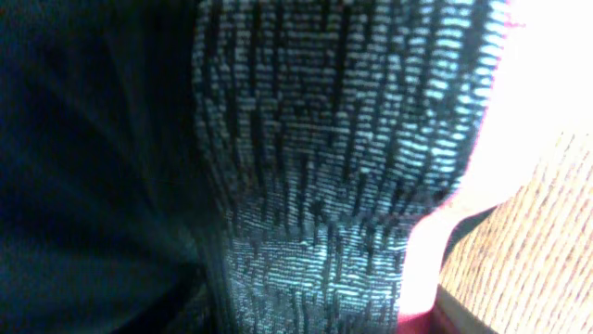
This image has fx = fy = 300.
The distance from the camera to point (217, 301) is 6.6cm.
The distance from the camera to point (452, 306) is 6.5cm.
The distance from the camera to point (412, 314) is 6.1cm.
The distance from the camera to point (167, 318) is 6.2cm.
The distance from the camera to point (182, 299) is 7.0cm.
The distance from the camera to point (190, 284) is 7.5cm.
